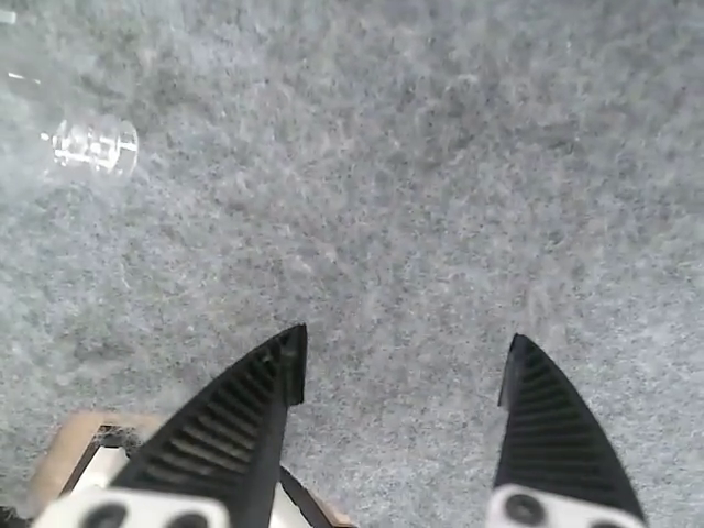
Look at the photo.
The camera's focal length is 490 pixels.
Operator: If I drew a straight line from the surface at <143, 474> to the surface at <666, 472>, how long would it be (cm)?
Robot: Estimated: 20.7 cm.
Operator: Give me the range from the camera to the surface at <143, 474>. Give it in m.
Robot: Roughly 0.079 m from the viewpoint.
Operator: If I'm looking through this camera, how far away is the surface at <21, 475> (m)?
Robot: Estimated at 0.214 m.
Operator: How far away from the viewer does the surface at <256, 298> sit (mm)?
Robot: 177 mm.
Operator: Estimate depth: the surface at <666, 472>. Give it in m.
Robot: Close to 0.202 m.
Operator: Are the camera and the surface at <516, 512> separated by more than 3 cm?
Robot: Yes.
